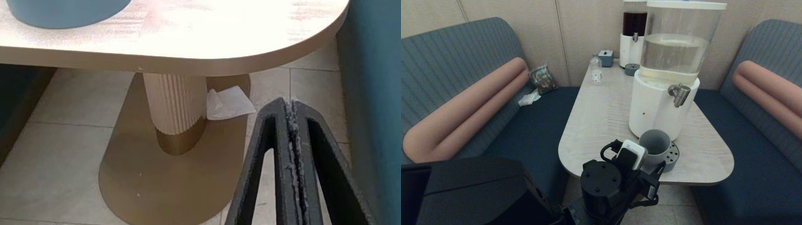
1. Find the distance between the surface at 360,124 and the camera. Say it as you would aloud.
Eighty-two centimetres
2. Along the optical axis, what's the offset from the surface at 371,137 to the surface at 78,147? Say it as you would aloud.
Fifty-three centimetres
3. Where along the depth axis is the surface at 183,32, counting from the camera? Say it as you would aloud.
Thirty-eight centimetres
